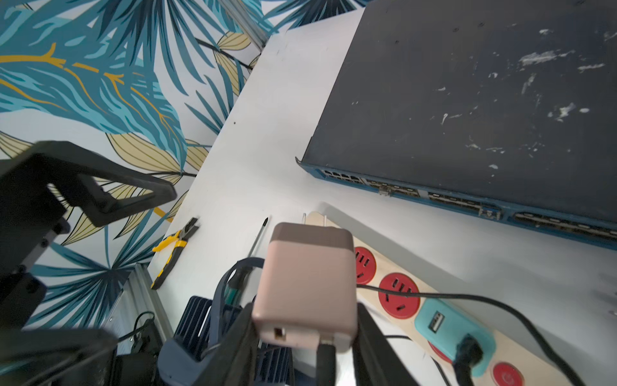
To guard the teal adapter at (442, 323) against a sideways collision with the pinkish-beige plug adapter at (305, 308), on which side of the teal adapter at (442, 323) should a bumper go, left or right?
left
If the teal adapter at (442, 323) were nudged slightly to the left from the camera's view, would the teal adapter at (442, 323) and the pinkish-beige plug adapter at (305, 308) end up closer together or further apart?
closer together
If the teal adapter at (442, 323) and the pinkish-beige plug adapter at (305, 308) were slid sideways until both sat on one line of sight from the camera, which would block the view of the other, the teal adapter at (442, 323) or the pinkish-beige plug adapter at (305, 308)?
the pinkish-beige plug adapter
